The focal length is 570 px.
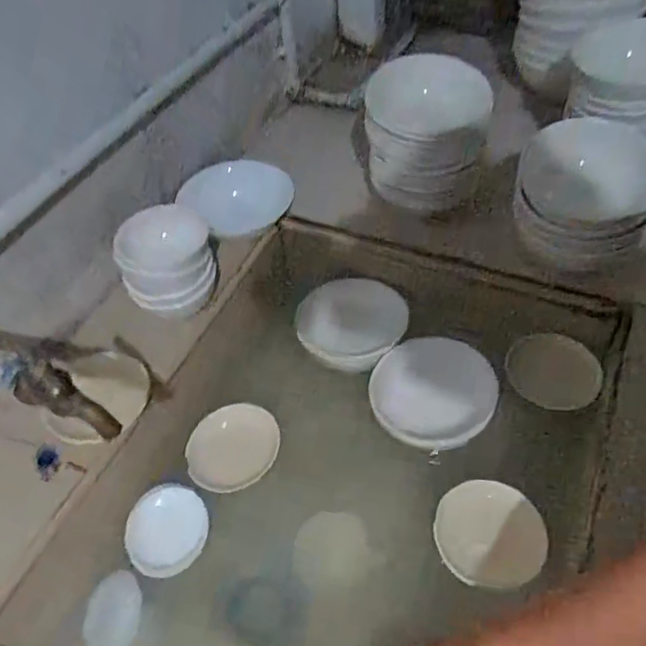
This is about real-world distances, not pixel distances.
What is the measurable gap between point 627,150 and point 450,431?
0.399m

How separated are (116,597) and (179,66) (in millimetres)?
695

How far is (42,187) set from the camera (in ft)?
2.172

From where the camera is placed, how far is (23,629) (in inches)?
21.73

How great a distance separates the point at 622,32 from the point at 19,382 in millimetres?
821

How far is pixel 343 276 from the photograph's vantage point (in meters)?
0.786

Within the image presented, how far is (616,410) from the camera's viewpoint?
638 mm

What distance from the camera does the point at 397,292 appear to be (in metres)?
0.779

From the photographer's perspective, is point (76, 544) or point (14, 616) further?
point (76, 544)

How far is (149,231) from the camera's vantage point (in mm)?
650

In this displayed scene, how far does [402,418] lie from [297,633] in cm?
27.0

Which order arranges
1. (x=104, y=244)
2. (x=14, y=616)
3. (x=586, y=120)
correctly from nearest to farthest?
(x=14, y=616)
(x=586, y=120)
(x=104, y=244)

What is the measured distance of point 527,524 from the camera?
0.588 m

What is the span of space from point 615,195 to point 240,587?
2.171 ft

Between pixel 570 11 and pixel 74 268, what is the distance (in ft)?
2.496

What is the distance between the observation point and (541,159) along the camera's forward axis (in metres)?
0.685

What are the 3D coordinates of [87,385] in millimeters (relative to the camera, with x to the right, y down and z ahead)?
(-258, 69, 631)

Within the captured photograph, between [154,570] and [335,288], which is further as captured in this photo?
[335,288]

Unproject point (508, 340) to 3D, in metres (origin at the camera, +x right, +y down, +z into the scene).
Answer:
(0.238, 0.022, 0.739)

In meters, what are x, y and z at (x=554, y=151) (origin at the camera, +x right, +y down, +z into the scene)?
(0.274, -0.202, 0.679)

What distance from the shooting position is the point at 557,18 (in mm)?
843

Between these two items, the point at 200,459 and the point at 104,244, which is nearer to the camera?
the point at 200,459

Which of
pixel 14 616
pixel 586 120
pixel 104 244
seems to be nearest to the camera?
pixel 14 616
